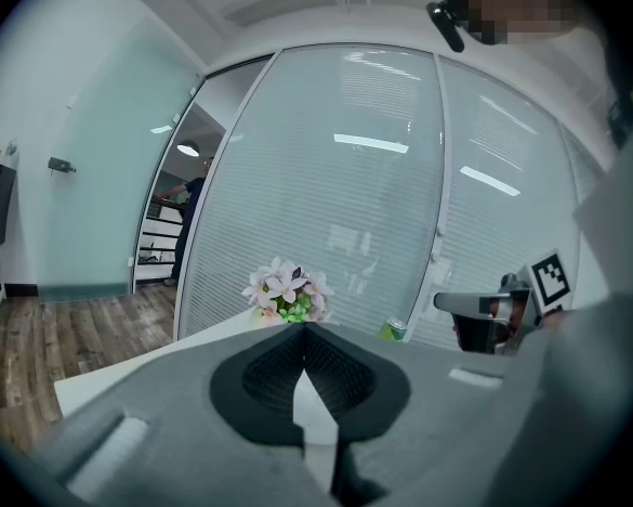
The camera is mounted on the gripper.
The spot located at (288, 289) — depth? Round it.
27 cm.
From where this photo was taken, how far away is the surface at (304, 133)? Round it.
66 cm.
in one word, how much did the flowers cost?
unknown
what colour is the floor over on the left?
the floor on the left is brown.
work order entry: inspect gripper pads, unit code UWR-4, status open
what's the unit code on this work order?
it's UWR-4
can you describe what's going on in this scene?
this is a wide, distorted view of an indoor space with big glass panels and an open doorway, where a person in dark clothes is partly visible. a bunch of flowers sits on a white surface just past the gripper in the foreground. on the right, someone is holding a device with a black and white square marker on it.
